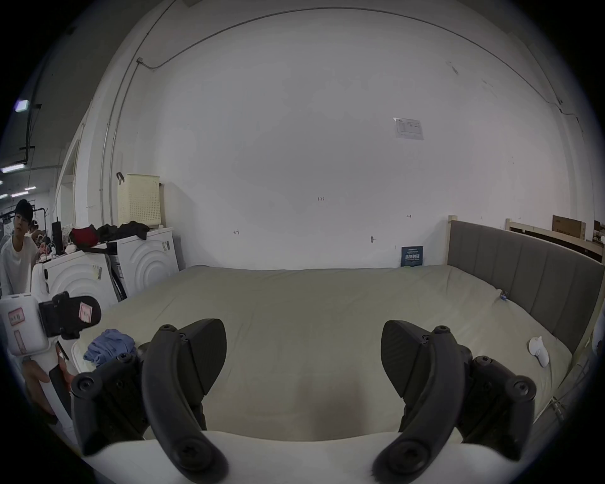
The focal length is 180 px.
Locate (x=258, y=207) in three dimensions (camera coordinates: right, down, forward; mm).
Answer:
(-307, -245, 1216)

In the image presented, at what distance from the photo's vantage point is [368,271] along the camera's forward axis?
3.414ft

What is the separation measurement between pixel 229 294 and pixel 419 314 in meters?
0.854

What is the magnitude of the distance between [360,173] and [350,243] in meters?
0.468

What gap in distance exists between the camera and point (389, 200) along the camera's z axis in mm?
1074

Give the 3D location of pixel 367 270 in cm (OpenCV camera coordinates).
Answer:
(40.0, 17.6, 105.4)

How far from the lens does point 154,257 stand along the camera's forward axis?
1.035 metres

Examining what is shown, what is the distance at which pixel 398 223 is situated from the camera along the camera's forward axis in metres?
1.092

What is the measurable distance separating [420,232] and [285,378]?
1192mm

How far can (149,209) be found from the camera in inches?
45.45

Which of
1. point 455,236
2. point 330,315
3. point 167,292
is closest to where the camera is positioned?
point 330,315

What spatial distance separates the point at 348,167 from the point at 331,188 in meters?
0.182

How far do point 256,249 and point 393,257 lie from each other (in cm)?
98.1

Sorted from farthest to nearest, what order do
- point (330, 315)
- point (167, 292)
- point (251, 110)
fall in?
point (251, 110) → point (167, 292) → point (330, 315)

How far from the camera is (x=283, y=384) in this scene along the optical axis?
34.3 cm

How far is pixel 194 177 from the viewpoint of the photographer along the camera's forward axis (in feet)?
4.105

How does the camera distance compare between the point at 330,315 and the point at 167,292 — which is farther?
the point at 167,292

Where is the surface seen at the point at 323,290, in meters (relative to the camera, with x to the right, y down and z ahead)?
(0.101, 0.232, 0.845)

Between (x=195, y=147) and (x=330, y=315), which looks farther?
(x=195, y=147)

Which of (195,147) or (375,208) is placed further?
(195,147)

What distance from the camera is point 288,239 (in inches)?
48.18

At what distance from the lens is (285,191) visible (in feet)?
3.830

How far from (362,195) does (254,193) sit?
0.742 meters
